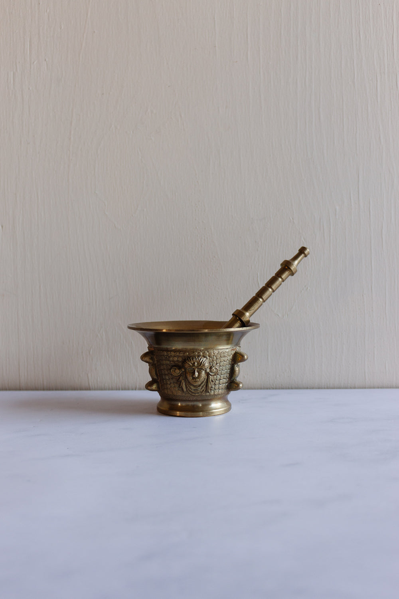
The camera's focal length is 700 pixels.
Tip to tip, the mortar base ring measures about 6.6 cm.
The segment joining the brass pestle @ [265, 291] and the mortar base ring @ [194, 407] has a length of 12.7 cm.
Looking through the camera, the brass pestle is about 65.1 cm away.
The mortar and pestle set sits 60.2 cm from the camera.
